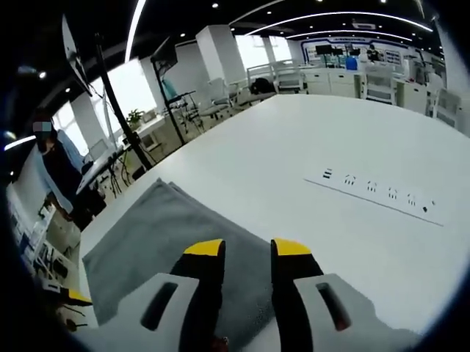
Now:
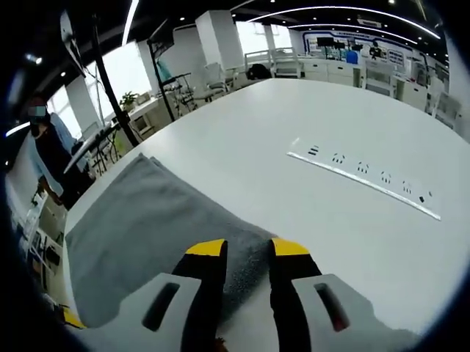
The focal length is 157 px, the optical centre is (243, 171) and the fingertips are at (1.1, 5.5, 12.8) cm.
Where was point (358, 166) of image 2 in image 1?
[367, 186]
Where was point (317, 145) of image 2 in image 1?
[330, 168]
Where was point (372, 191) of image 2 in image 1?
[378, 207]
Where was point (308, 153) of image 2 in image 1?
[323, 177]
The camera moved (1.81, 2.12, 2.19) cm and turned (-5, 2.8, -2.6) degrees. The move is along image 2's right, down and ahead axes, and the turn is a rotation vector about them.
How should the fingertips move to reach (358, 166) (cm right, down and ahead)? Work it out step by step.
In image 1: (367, 186)
Lens distortion: too large to triangulate
Depth by eye ≈ 18.7 cm
Right of the camera ≈ 17.1 cm
Down from the camera ≈ -0.7 cm
Offset = (right, down, depth) − fingertips = (17.1, -0.7, 18.7) − (1.1, 5.5, 12.8) = (16.0, -6.2, 5.9) cm
Between the fingers? no
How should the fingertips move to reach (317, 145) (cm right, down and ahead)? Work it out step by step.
In image 1: (330, 168)
Lens distortion: too large to triangulate
Depth by eye ≈ 24.3 cm
Right of the camera ≈ 12.6 cm
Down from the camera ≈ -4.4 cm
Offset = (right, down, depth) − fingertips = (12.6, -4.4, 24.3) − (1.1, 5.5, 12.8) = (11.5, -9.9, 11.5) cm
Between the fingers? no
